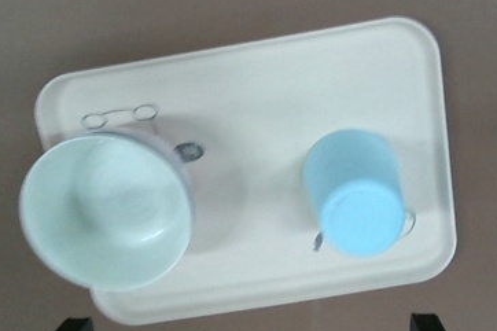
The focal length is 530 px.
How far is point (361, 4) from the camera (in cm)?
38.7
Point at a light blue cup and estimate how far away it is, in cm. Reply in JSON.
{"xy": [349, 169], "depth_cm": 35.8}
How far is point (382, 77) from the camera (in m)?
0.400
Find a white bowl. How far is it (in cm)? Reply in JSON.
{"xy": [106, 199], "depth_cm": 41.1}
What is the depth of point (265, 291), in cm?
45.3
